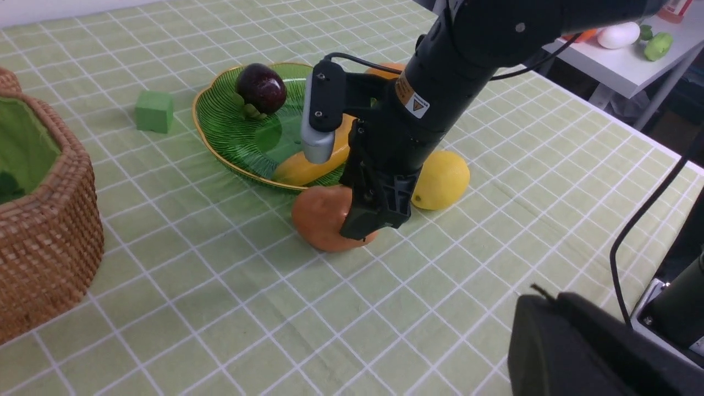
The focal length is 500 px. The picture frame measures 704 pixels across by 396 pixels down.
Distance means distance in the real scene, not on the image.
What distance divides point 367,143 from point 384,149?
15 millimetres

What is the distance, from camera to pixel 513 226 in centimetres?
63.3

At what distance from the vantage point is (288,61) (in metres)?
0.809

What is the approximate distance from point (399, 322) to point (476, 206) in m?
0.220

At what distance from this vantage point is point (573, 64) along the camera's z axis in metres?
1.099

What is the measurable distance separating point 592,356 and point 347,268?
17.28 inches

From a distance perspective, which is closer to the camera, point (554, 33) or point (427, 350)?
point (554, 33)

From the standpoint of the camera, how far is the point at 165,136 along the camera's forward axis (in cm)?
59.9

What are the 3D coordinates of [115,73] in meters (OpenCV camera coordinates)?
(-0.321, -0.175, 0.668)

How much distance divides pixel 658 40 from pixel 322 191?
1.020 metres

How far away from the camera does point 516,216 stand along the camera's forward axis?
2.124 ft

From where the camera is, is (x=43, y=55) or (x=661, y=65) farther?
(x=661, y=65)

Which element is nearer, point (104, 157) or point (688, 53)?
point (104, 157)

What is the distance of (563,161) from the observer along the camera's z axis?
0.761 metres

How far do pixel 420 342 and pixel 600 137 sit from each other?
563 mm

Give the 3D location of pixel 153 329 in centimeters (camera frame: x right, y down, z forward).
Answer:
(-17.1, 10.6, 42.2)

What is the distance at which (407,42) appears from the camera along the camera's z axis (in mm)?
962

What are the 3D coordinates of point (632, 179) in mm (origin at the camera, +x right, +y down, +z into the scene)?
(429, -39, 774)

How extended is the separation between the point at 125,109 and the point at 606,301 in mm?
619

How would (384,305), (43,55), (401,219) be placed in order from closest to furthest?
(401,219), (384,305), (43,55)

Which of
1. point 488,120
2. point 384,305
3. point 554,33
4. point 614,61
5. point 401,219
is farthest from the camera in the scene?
point 614,61

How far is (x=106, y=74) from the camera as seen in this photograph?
66.1 cm

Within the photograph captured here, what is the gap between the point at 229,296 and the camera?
46.4cm
